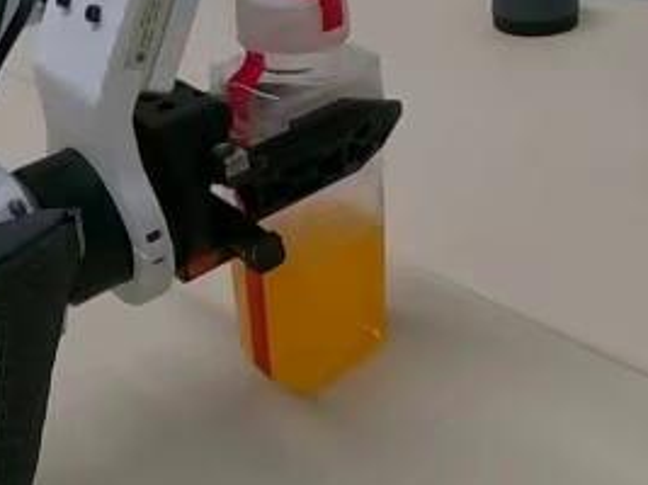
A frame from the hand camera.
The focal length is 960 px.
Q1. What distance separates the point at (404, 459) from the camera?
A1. 348 mm.

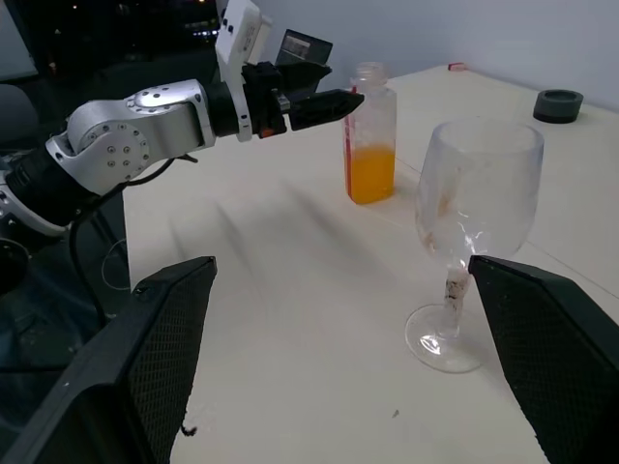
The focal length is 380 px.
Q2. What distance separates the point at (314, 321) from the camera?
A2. 331 mm.

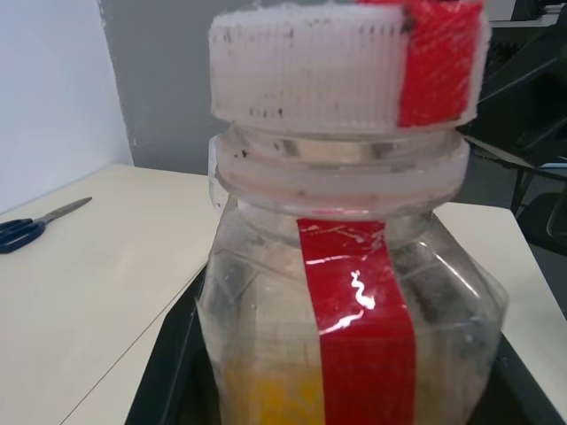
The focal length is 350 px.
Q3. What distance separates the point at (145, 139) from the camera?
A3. 791 mm.

